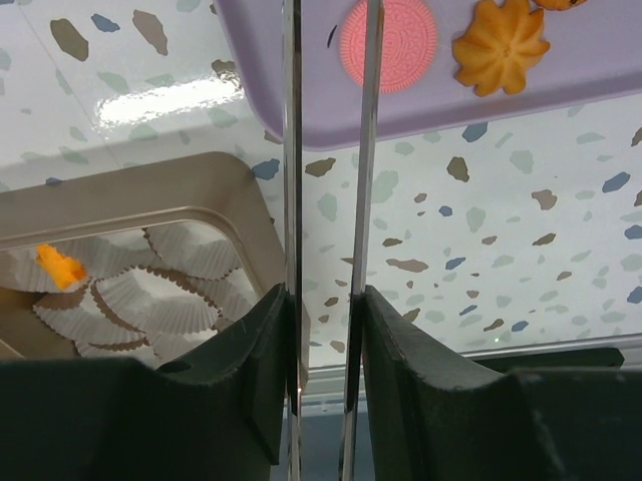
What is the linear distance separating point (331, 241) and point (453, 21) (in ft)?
0.48

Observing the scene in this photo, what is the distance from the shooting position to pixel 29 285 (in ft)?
0.89

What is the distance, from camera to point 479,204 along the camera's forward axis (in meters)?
0.25

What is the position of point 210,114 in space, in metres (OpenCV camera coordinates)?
(-0.064, -0.071, 0.212)

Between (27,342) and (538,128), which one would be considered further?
(27,342)

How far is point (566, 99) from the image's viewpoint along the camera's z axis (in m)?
0.20

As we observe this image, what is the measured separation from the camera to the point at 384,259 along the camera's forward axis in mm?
283

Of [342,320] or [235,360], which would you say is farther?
[342,320]

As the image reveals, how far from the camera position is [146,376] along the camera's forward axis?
0.04 m

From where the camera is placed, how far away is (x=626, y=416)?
0.103 feet

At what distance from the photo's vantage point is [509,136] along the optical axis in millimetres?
219

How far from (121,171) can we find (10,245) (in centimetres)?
6.8

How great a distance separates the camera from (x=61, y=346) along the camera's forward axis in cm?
29.8

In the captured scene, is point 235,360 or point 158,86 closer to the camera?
point 235,360

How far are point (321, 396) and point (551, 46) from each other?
358mm

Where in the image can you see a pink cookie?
[388,44]

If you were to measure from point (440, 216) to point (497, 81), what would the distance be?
0.09 metres

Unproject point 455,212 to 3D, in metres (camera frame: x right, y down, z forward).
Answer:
(0.082, -0.022, 0.255)
